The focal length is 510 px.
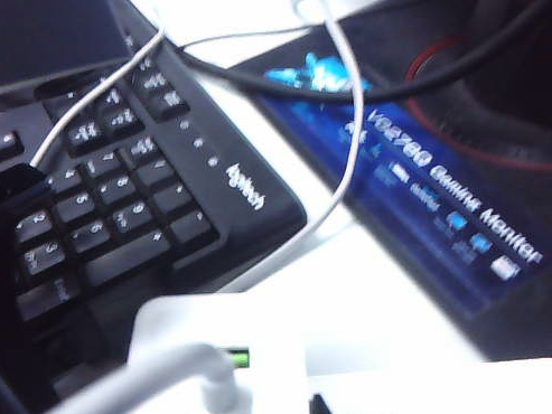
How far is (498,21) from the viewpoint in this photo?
26.4cm

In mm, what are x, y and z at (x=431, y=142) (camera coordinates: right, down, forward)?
(83, -34, 271)

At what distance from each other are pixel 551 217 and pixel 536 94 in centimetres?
6.8

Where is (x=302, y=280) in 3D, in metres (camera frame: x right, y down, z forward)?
(0.012, 0.033, 0.227)

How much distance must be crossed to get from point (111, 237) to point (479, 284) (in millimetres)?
157

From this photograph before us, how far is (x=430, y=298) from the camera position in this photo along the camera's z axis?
8.66 inches

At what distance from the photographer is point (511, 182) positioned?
25.1cm

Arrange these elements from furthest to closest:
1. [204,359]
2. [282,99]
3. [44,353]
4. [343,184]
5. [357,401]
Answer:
[282,99] > [343,184] > [44,353] > [357,401] > [204,359]

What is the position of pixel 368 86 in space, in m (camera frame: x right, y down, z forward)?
(0.056, -0.072, 0.306)

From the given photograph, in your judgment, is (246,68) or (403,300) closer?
(403,300)

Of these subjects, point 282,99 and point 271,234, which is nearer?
point 271,234

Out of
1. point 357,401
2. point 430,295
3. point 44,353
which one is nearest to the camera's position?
point 357,401

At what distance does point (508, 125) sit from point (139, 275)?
0.205 metres

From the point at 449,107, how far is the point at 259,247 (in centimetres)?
14.1

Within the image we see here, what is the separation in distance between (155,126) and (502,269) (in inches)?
7.06

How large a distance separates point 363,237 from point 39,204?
15.0 centimetres

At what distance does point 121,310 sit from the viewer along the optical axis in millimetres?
202

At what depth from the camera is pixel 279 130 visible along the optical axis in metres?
0.292

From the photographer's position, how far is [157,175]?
0.238m

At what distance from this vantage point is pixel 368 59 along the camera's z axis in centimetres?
32.4

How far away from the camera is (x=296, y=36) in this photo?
0.354m

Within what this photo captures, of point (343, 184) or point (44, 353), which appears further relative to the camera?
point (343, 184)

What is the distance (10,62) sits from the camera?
0.225 ft
